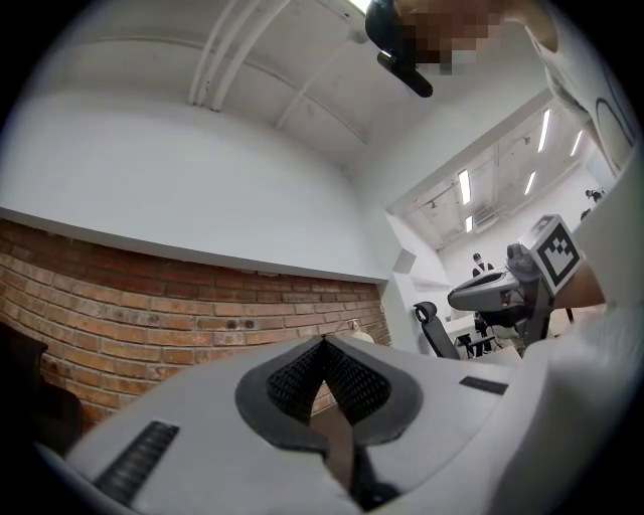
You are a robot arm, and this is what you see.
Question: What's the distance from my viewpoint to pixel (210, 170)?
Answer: It's about 0.604 m away.

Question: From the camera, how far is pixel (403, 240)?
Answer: Pixel (403, 240) sits about 1.333 m away.

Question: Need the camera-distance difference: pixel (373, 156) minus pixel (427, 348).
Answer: 0.652 m behind.

